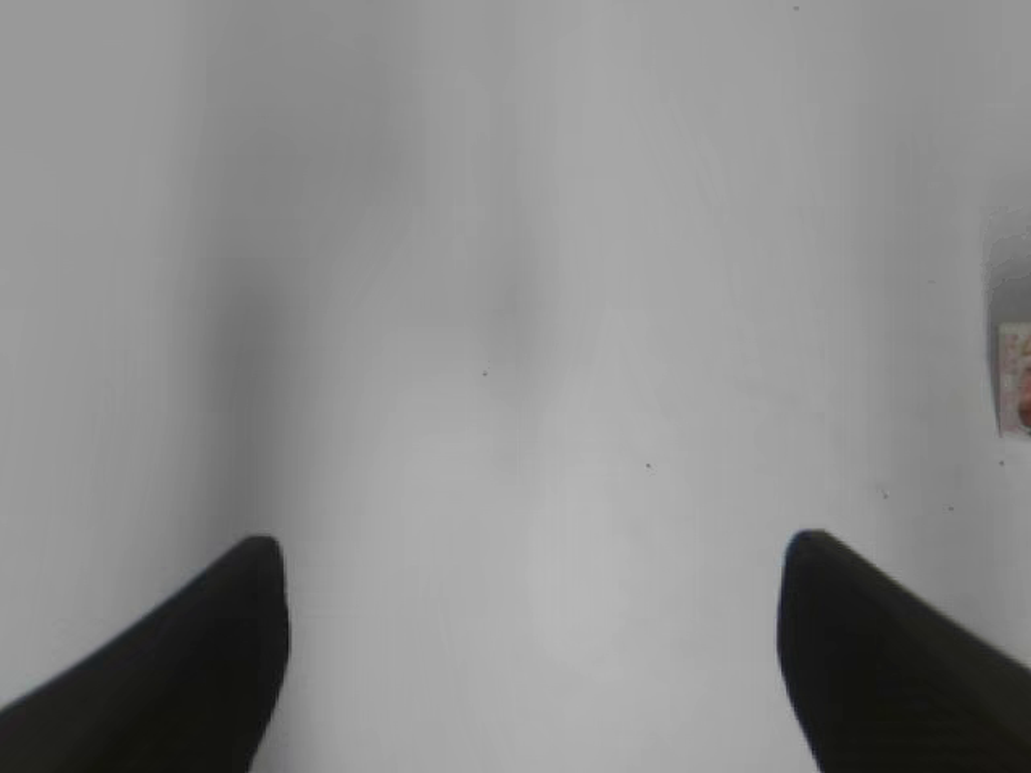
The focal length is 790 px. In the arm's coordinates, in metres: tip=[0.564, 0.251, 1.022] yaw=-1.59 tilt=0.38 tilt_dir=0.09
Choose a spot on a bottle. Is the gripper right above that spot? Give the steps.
Bottle: at (1015, 379)
Spot straight below the gripper: (545, 444)
Gap right in the picture ≈ 0.203 m
Gap up in the picture ≈ 0.033 m
Picture right, in the arm's axes = (cos(yaw), sin(yaw)) = (cos(-1.59), sin(-1.59)) = (-0.019, -1.000)
Picture up, in the arm's axes = (-sin(yaw), cos(yaw)) = (1.000, -0.019)
Move = gap right * picture right + gap up * picture up = 0.203 * (-0.019, -1.000) + 0.033 * (1.000, -0.019) = (0.029, -0.204) m
Goal = tip + move = (0.564, 0.251) + (0.029, -0.204) = (0.593, 0.047) m
Length of the move = sqrt(0.029^2 + (-0.204)^2) = 0.206 m
Lined up (within 0.02 m)? 0.206 >= 0.02, so no
